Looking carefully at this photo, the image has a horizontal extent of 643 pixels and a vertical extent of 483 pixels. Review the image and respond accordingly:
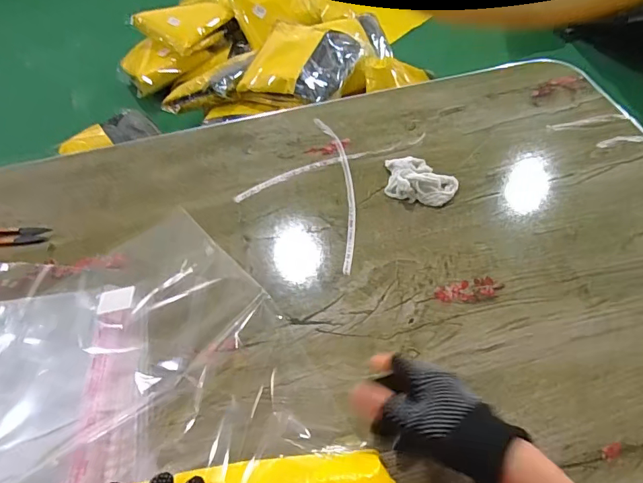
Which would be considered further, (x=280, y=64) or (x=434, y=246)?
(x=280, y=64)

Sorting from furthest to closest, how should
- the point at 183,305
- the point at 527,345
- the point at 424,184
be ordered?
the point at 424,184 > the point at 183,305 > the point at 527,345

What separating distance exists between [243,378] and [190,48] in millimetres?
1284

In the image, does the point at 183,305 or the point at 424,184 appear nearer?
the point at 183,305

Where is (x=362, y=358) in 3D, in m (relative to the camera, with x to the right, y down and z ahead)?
(0.042, 0.119, 0.454)

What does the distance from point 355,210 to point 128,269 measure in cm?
28.4

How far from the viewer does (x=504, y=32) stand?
5.427 feet

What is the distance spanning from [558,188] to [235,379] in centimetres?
45.8

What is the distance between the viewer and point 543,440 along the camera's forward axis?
0.394 meters

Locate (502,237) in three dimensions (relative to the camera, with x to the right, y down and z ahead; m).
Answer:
(0.214, -0.005, 0.532)

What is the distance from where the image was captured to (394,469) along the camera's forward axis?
38.6 cm

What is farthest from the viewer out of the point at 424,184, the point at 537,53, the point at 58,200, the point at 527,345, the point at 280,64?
the point at 537,53

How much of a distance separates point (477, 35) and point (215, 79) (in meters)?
1.051

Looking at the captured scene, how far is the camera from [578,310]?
46.7cm

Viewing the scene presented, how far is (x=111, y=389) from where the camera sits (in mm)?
454

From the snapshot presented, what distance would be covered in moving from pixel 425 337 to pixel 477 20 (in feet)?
5.211

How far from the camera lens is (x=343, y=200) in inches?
23.04

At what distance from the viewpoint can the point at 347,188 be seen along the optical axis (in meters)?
0.597

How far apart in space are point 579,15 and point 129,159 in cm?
160.6

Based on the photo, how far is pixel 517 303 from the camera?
47.5 cm

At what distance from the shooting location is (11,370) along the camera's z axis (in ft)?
1.561

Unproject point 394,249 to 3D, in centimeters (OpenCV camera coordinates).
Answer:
(8.7, 1.0, 53.2)

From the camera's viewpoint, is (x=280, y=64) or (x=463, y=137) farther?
(x=280, y=64)
